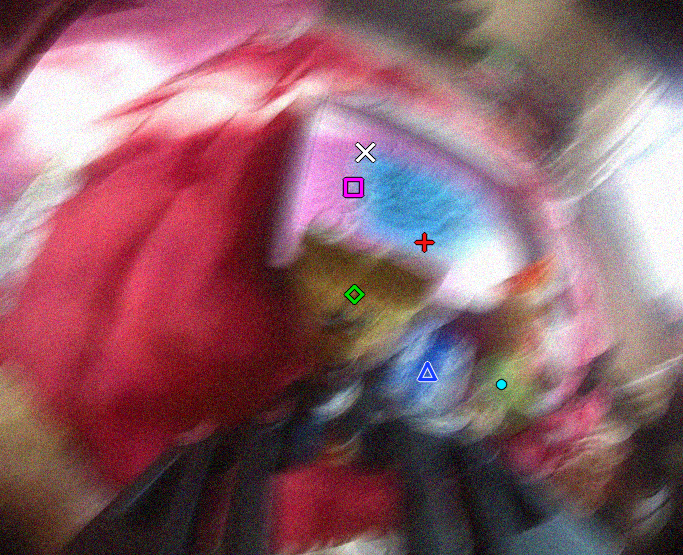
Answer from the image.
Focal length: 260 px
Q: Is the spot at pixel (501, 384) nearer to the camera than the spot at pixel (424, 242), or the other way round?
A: It's the spot at pixel (501, 384).
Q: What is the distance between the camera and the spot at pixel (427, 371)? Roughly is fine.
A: I'd estimate 0.14 m.
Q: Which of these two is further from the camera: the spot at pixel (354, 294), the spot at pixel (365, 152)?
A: Farther: the spot at pixel (365, 152)
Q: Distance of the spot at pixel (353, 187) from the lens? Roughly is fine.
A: It's 0.21 m away.
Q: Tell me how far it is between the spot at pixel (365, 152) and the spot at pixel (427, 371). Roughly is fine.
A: That's roughly 0.21 m.
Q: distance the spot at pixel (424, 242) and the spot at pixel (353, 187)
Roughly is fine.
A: Roughly 0.08 m in a straight line.
